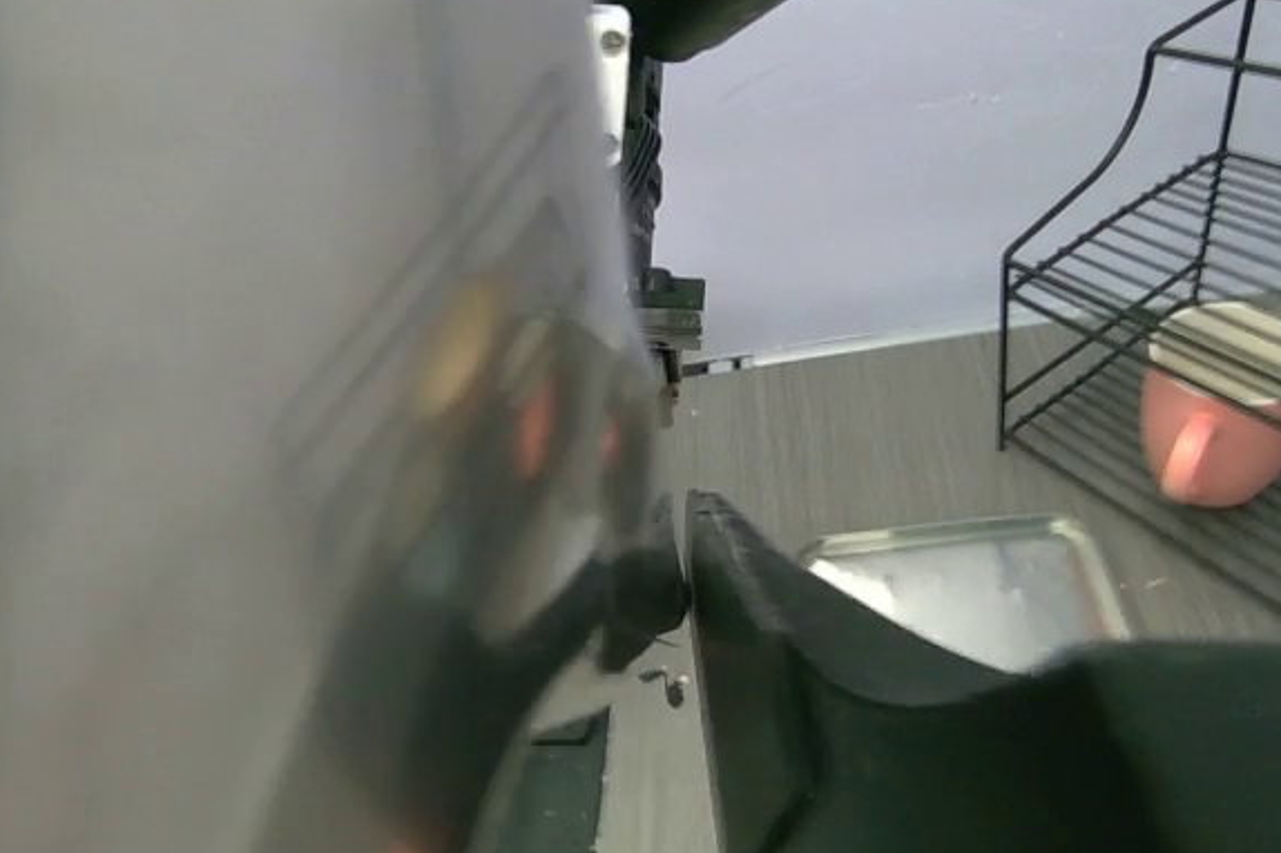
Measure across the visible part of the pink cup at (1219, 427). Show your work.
Physical size: about 11.6 cm
Edge pixels: (1219, 304), (1219, 505)
Size in the image = 505 - 304 = 201 px
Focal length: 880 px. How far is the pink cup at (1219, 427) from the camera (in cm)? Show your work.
Depth = focal length * physical size / size in the image = 880 * 11.6 / 201 = 50.8 cm
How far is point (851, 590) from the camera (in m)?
0.094
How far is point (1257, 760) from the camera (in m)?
0.034
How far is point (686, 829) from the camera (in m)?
0.496
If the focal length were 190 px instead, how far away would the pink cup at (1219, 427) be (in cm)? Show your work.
Depth = focal length * physical size / size in the image = 190 * 11.6 / 201 = 11.0 cm
